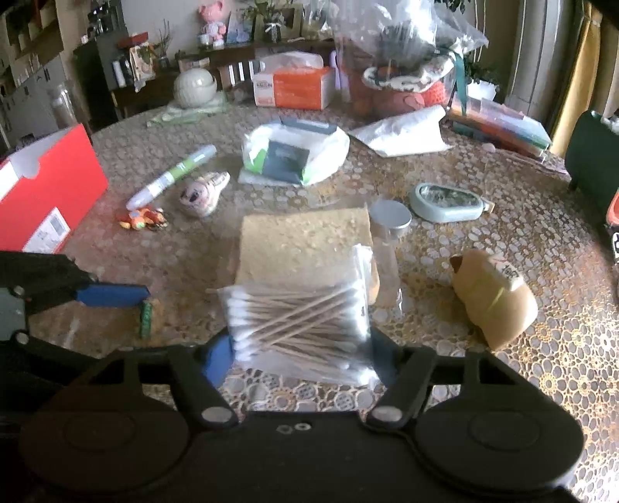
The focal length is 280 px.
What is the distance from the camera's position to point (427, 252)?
0.770 ft

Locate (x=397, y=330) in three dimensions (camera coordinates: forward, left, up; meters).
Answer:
(0.189, -0.065, -0.046)

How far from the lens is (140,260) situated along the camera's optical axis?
242mm

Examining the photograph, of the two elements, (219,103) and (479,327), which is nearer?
(479,327)

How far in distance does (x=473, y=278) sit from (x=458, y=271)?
15mm

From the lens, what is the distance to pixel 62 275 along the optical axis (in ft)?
0.471

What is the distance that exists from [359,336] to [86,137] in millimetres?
396

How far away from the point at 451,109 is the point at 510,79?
4.387 feet

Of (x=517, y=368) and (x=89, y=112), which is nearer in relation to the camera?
(x=517, y=368)

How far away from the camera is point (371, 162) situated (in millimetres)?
331

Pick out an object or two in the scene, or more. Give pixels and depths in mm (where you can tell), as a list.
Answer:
- pale green oval case [448,201]: 259 mm
- red box [50,186]
- wrapped bread loaf [305,240]: 214 mm
- silver cap [390,214]: 247 mm

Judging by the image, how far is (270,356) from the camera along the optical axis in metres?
0.124

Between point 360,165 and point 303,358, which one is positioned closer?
point 303,358

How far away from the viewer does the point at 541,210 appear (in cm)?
27.5

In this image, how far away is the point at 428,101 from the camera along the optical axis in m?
0.364

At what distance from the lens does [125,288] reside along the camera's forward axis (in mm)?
181

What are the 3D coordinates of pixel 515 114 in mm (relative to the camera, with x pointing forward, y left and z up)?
(368, -389, 275)

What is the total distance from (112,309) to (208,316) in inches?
3.74
